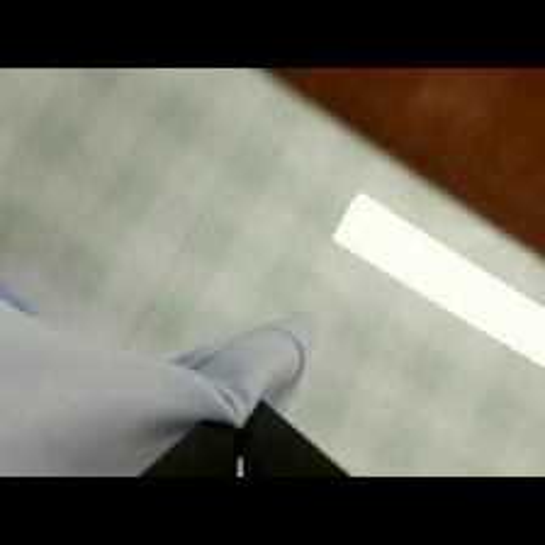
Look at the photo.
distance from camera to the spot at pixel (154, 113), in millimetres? Looks like 475 mm.
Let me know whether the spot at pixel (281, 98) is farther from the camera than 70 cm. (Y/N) N
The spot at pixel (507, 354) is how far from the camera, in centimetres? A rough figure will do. It's roughly 51 cm from the lens.
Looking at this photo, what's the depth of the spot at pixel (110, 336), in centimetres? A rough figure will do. About 44 cm from the camera.
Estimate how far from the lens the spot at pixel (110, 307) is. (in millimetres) Approximately 440 mm.
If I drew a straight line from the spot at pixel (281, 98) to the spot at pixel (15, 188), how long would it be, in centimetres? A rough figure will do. It's about 25 cm.
